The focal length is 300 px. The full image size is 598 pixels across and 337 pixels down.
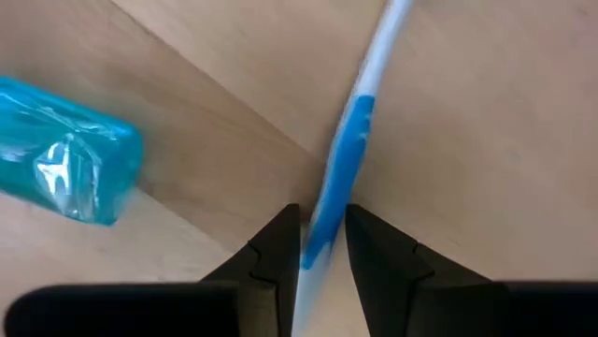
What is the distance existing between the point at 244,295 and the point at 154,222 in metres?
0.087

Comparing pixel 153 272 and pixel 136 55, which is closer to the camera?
pixel 136 55

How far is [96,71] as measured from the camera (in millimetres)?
94

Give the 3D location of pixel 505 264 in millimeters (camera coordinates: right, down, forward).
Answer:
(78, 37, 112)

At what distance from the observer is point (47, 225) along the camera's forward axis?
11.0 cm

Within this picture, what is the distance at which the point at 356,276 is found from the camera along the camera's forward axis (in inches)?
3.70

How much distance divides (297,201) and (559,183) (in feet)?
0.294

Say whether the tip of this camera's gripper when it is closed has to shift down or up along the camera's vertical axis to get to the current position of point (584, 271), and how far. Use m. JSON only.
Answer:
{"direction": "down", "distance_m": 0.021}

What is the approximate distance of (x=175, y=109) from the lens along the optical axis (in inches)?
3.83

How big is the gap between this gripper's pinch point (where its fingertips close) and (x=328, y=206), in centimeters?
1.0

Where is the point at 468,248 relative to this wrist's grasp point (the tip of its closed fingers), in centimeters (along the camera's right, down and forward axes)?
(5.2, 1.2, 0.2)

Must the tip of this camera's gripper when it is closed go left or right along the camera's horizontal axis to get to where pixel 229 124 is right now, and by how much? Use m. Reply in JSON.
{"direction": "left", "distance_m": 0.033}

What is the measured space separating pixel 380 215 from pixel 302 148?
37 millimetres

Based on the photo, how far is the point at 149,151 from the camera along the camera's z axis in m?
0.101

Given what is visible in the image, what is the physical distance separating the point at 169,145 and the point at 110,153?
0.017 metres

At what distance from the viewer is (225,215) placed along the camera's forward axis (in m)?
0.108

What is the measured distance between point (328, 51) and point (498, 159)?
2.64 inches

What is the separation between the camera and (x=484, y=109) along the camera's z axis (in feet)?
0.315

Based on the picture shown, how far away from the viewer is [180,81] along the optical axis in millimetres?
95

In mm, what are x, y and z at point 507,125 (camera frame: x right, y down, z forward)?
(68, -13, 97)

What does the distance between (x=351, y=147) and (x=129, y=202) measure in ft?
0.261

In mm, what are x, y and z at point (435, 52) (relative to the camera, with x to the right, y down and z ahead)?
(42, -34, 91)

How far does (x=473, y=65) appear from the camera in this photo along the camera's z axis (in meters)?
0.092

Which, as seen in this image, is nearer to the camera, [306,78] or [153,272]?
[306,78]
